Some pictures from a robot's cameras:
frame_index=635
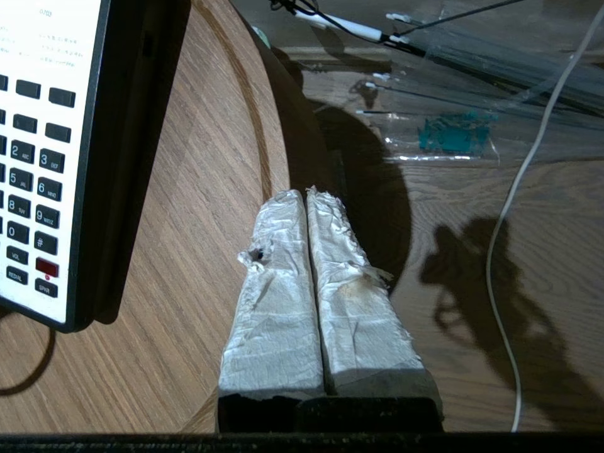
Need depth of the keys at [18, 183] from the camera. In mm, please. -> I'd estimate 205 millimeters.
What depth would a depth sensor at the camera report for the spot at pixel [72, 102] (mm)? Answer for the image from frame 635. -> 189 millimeters.
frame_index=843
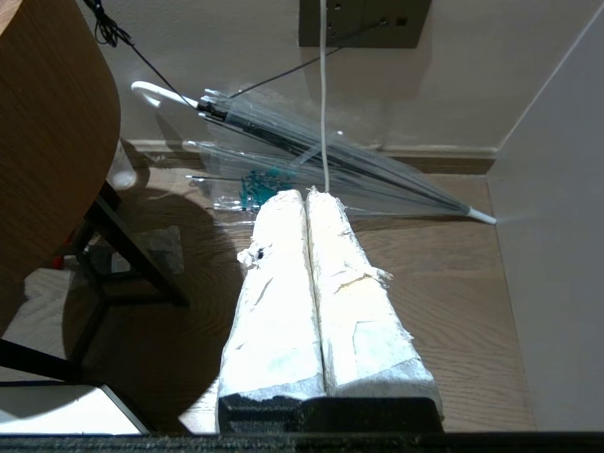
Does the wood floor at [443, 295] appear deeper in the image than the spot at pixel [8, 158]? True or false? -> true
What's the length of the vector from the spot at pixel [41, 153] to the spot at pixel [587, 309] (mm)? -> Approximately 661 millimeters.
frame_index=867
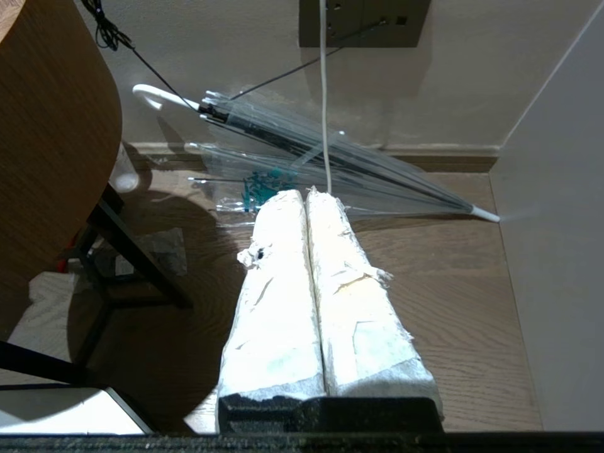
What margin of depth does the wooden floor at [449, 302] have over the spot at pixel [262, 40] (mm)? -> The gap is 168 millimeters.
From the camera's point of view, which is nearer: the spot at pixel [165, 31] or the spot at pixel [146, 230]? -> The spot at pixel [165, 31], I think.
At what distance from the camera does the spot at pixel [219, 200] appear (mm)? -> Close to 771 millimeters.
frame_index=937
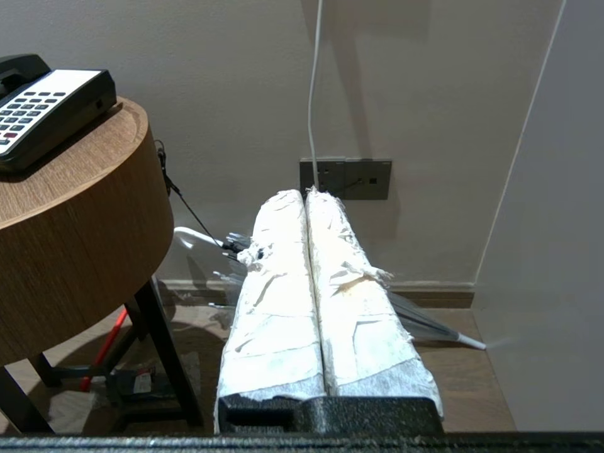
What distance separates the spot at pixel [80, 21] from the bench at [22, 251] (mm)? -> 463 millimeters
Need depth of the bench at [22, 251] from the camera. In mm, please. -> It's 345 millimeters away.
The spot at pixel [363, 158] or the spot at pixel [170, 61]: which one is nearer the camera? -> The spot at pixel [170, 61], I think.
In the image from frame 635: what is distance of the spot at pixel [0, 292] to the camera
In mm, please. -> 225 millimeters, roughly.
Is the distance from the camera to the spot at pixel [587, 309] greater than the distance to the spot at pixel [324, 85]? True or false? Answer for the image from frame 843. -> false
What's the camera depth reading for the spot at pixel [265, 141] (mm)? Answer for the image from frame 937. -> Its depth is about 763 millimeters.
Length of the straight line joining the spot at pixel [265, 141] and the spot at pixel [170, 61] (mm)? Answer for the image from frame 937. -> Close to 214 millimeters.
